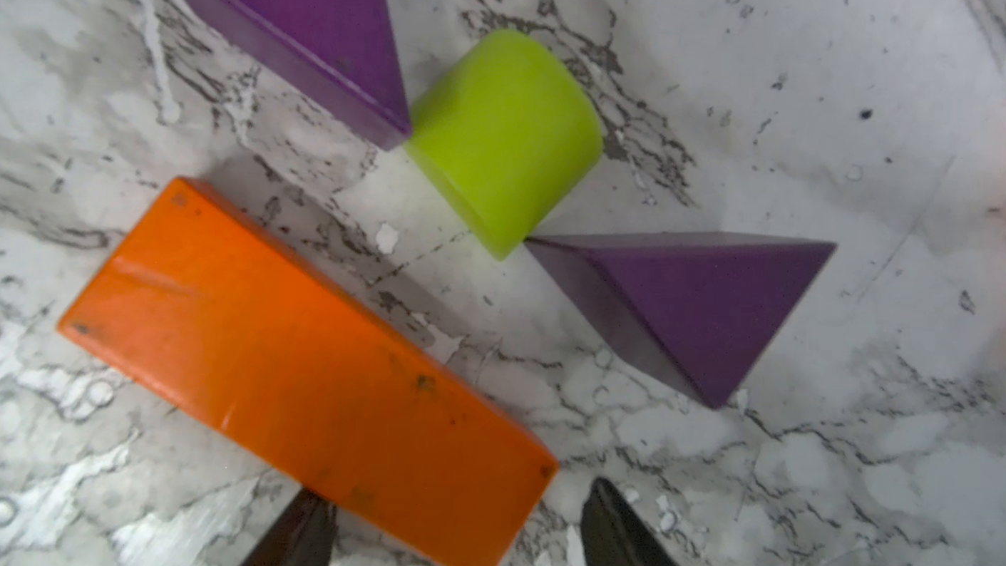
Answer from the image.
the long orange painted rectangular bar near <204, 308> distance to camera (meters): 0.08
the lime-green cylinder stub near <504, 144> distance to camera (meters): 0.09
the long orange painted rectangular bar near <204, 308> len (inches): 3
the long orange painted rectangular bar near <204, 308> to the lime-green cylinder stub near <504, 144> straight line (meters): 0.06
